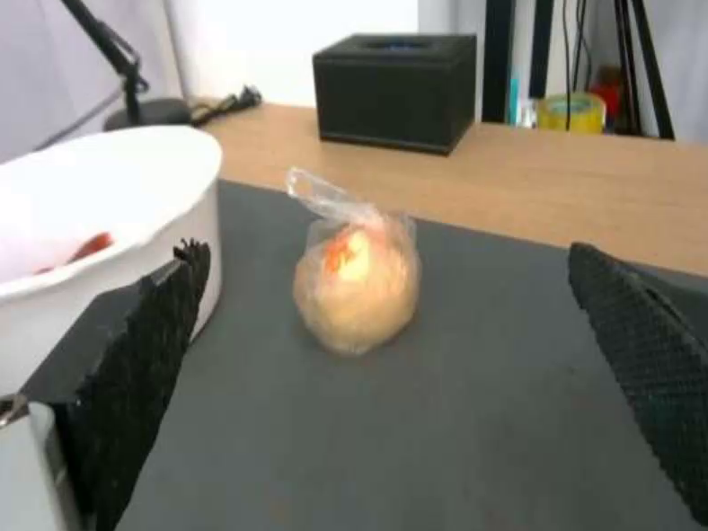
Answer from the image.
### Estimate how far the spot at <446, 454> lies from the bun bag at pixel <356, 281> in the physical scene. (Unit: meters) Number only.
0.102

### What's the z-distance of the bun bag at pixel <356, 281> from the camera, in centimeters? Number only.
30.1

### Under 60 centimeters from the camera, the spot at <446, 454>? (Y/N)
Y

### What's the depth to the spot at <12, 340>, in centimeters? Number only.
26.0

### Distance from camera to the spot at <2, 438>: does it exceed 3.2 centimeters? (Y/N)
Y

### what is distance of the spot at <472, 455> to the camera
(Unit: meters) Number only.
0.253

